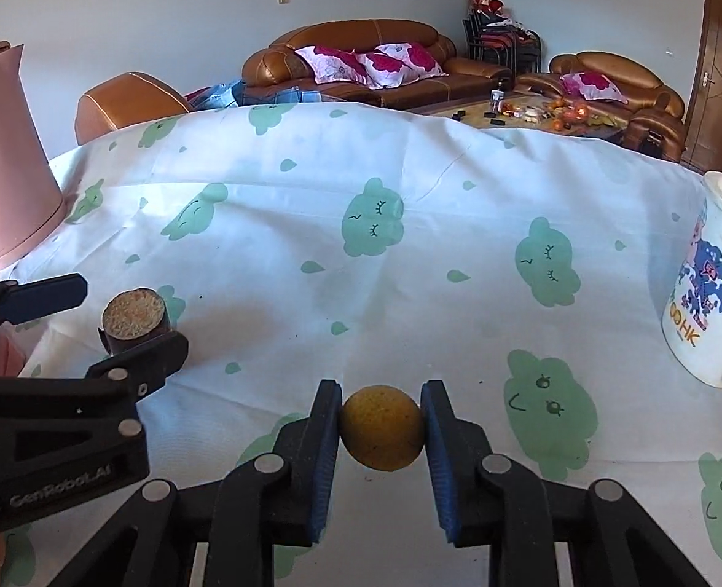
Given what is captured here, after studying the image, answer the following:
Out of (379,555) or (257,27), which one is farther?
(257,27)

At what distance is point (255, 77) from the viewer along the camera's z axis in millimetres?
2109

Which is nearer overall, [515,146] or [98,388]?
[98,388]

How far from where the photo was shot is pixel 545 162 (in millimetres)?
233

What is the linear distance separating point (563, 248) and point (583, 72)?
11.139ft

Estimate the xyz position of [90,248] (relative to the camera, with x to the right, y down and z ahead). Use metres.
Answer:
(-0.234, -0.038, 0.263)

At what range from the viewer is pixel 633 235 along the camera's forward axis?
209mm

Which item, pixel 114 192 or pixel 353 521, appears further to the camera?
pixel 114 192

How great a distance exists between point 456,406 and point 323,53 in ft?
8.13

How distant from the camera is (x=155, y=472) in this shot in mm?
132

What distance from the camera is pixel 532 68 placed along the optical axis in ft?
10.09

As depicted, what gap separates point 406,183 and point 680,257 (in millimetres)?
210

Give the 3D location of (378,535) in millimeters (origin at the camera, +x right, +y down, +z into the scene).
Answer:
(5, 85, 114)

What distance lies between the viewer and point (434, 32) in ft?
9.27

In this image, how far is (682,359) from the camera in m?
0.15

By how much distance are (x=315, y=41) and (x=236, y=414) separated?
108.73 inches

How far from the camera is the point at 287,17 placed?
2.21 meters

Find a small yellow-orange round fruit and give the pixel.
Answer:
[383, 428]
